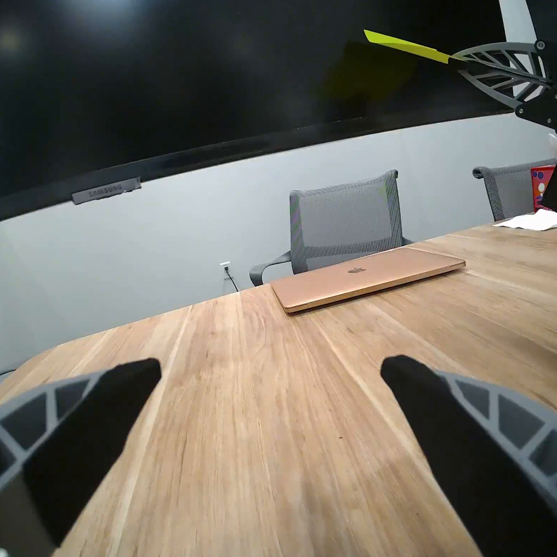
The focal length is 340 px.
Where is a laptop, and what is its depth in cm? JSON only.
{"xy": [387, 276], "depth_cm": 54.7}
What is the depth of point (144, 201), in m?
2.349
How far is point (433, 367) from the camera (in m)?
0.306
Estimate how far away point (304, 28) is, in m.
0.247
